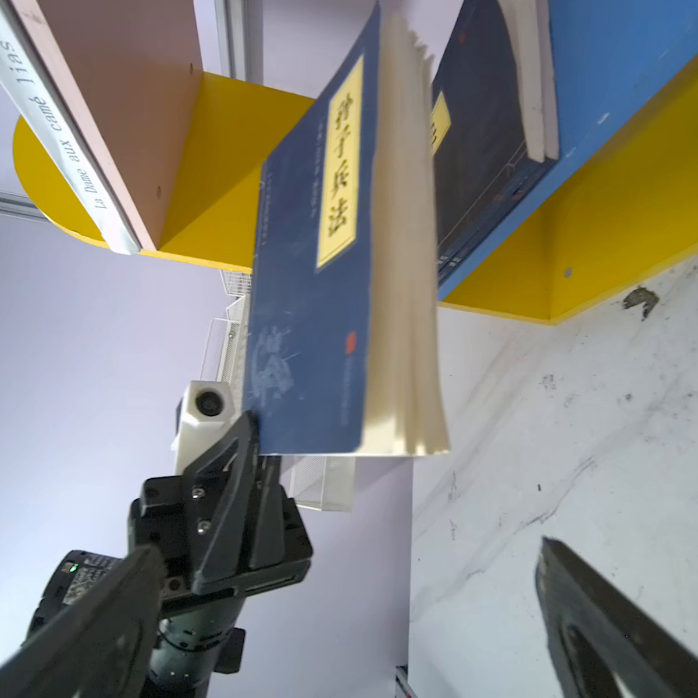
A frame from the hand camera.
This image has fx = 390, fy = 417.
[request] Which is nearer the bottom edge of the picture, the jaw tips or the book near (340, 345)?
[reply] the jaw tips
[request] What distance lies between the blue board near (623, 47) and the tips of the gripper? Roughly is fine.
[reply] 230 mm
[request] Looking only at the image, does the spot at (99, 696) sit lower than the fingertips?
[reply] yes
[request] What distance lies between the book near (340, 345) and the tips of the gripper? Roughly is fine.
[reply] 73 mm
